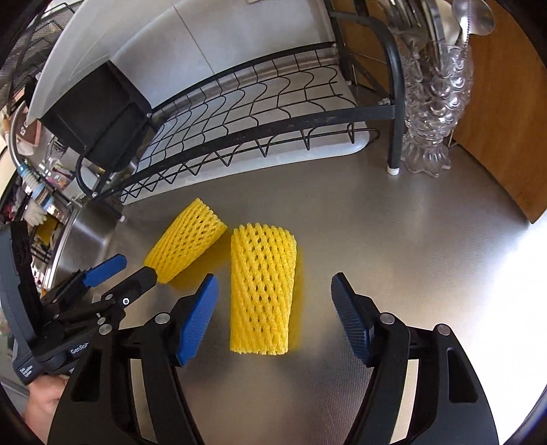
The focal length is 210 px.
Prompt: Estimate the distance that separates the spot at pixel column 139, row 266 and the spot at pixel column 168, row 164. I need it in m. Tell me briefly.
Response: About 0.143 m.

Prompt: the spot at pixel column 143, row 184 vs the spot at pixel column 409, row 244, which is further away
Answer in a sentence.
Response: The spot at pixel column 143, row 184 is farther.

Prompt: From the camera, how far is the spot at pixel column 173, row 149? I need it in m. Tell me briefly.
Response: 0.268 m from the camera.

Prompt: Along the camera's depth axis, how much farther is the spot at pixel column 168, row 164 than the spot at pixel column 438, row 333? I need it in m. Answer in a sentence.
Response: It's 0.117 m farther away.

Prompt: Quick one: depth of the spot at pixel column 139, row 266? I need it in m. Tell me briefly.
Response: Maybe 0.228 m.

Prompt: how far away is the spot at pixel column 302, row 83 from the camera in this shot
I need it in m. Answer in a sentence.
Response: The depth is 0.245 m.

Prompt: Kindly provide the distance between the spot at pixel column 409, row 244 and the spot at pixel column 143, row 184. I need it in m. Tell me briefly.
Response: About 0.309 m apart.

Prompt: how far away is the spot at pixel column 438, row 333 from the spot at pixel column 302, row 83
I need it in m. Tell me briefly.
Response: Best guess: 0.307 m.

